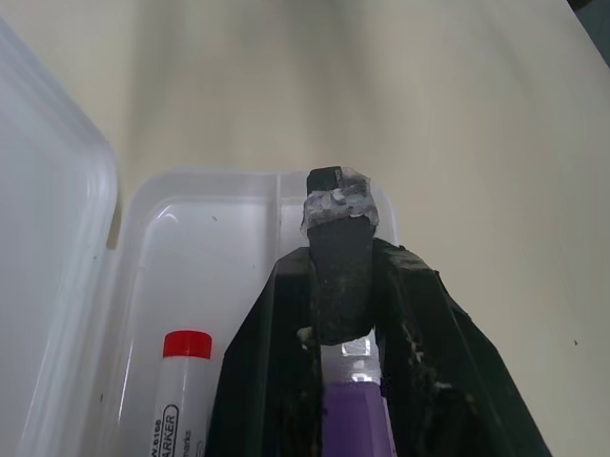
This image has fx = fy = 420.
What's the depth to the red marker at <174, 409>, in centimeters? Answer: 10.8 cm
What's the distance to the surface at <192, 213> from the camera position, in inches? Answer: 5.8 in
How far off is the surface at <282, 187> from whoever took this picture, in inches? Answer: 6.1 in
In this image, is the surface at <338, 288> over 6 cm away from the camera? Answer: yes
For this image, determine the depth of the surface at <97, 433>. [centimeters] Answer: 11.0 cm
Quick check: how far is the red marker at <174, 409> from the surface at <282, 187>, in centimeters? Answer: 8.2 cm
